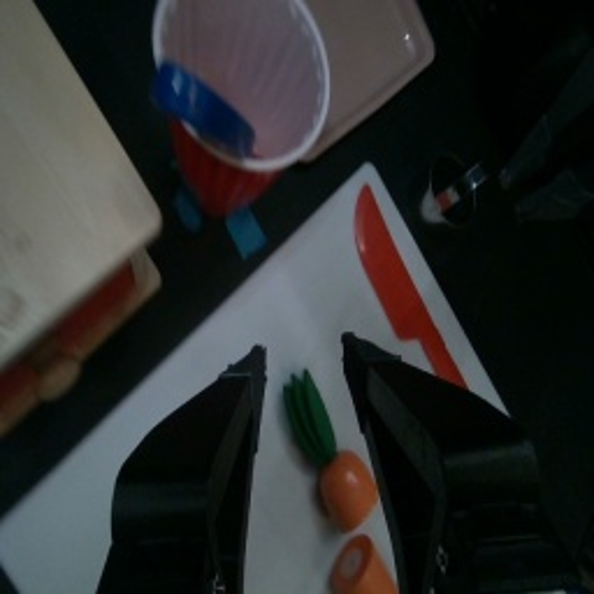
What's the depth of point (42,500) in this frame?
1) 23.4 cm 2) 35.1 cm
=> 1
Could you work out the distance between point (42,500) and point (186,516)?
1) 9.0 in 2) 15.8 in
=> 1
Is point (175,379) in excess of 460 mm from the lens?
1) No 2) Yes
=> 1
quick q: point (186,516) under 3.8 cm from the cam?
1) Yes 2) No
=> 2
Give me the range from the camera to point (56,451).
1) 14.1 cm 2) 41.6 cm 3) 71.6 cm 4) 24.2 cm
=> 4
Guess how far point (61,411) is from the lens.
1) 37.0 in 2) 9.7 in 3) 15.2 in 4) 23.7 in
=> 2
